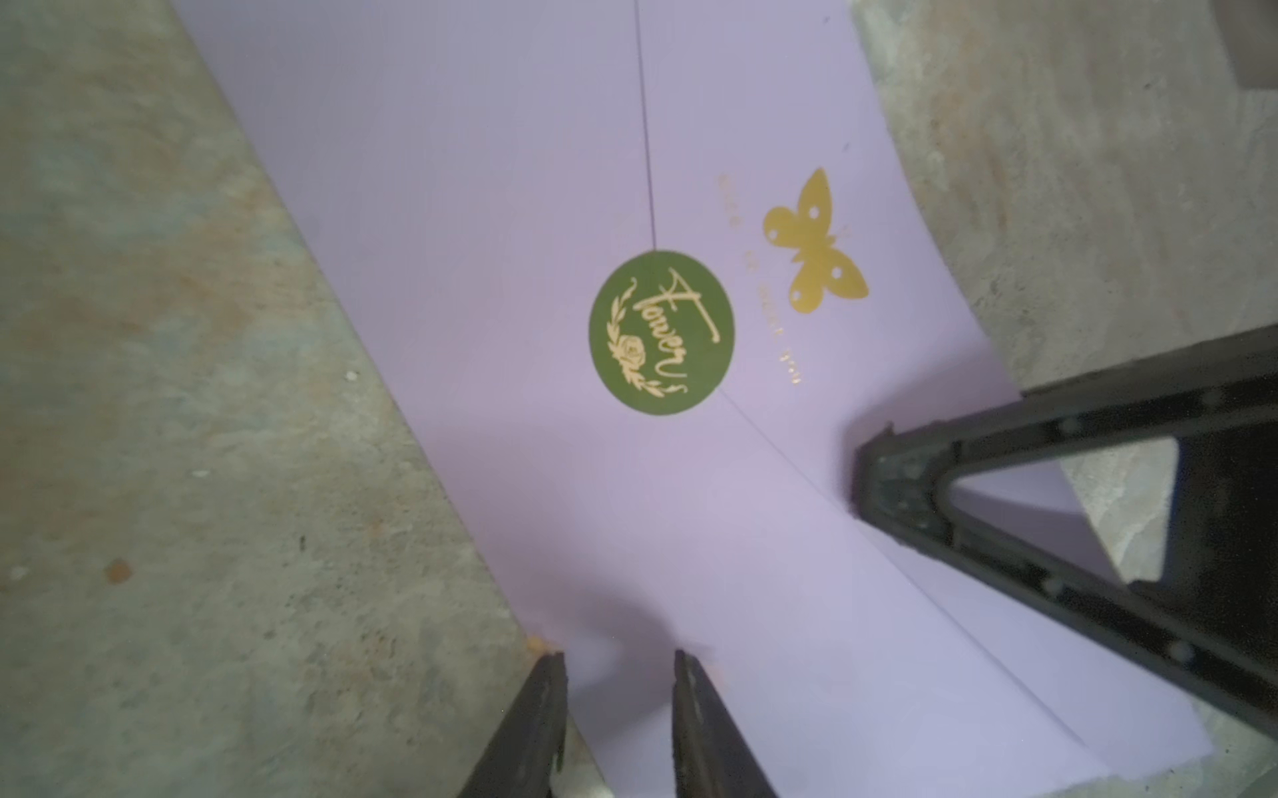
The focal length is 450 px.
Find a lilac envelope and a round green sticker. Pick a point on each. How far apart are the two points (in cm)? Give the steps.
Lilac envelope: at (450, 137), depth ~ 8.2 cm
Round green sticker: at (663, 334), depth ~ 9.4 cm
Offset across the image ~ 5.1 cm
Depth offset = 9.4 - 8.2 = 1.2 cm
Straight-line distance = sqrt(offset across the image**2 + depth offset**2) = sqrt(5.1**2 + 1.2**2) = 5.2 cm
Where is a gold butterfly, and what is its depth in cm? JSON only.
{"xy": [792, 228], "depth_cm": 10.1}
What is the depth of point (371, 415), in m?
0.080
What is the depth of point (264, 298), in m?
0.075
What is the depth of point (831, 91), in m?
0.103
